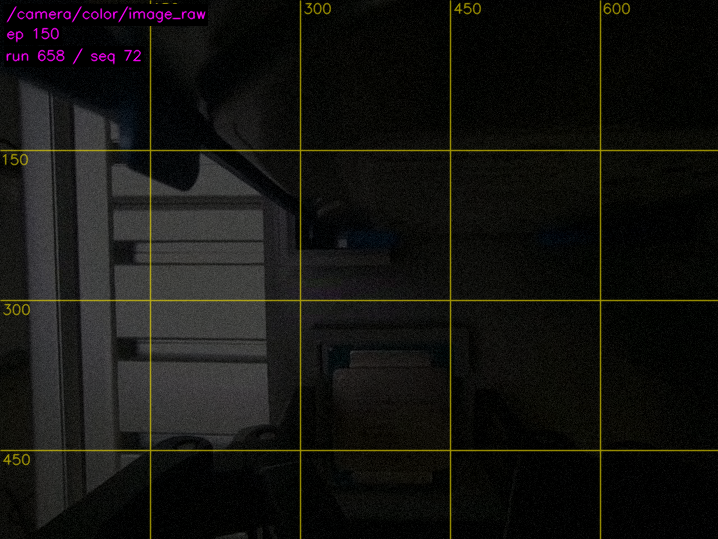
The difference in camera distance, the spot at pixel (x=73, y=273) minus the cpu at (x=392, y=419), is 31 millimetres.
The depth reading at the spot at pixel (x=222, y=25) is 29 millimetres.
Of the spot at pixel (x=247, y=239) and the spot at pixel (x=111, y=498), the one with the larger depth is the spot at pixel (x=247, y=239).
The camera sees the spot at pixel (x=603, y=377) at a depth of 164 millimetres.
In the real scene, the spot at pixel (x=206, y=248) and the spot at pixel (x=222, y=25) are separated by 158 millimetres, point to point.
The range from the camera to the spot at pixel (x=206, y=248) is 178 millimetres.
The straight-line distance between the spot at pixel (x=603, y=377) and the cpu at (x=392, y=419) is 81 millimetres.
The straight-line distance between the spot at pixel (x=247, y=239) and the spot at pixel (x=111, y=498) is 112 millimetres.
